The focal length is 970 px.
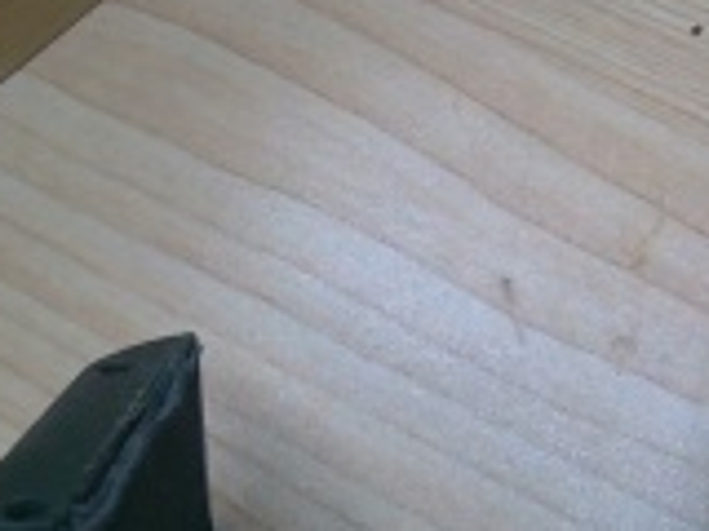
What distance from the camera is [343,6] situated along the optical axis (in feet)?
0.494

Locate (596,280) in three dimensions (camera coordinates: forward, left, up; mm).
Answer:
(120, -31, -2)

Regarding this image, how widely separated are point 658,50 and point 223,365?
7.9 centimetres

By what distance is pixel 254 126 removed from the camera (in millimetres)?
138

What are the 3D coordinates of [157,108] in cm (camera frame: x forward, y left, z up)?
(14.0, 2.8, 2.2)

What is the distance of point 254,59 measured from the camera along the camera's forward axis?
0.145m

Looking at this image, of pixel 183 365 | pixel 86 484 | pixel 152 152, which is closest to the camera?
pixel 86 484

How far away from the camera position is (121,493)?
0.067m

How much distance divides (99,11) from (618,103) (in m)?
0.080

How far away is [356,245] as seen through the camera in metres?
0.125

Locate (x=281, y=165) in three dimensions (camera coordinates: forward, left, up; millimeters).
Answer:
(133, 10, 13)

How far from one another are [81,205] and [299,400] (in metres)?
0.042

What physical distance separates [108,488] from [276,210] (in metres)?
0.067

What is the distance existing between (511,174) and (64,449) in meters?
0.078

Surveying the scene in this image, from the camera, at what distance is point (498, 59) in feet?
0.467

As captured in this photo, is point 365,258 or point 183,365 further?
point 365,258

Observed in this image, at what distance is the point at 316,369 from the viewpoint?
115 millimetres

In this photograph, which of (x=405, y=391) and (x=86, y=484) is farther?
(x=405, y=391)

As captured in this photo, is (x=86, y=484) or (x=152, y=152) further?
(x=152, y=152)

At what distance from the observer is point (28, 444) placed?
70 mm

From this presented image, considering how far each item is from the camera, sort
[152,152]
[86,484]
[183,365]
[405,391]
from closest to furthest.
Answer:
[86,484] < [183,365] < [405,391] < [152,152]

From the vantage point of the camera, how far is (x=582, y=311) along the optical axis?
118 millimetres
